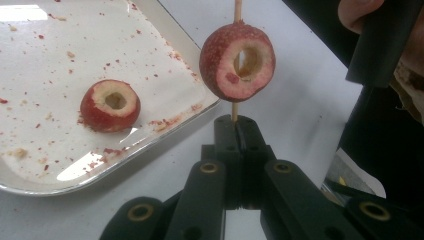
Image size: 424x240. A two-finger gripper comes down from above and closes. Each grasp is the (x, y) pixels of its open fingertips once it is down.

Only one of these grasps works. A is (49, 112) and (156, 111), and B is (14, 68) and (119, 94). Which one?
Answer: A

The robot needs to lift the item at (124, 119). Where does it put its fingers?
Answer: [[58, 99], [153, 123]]

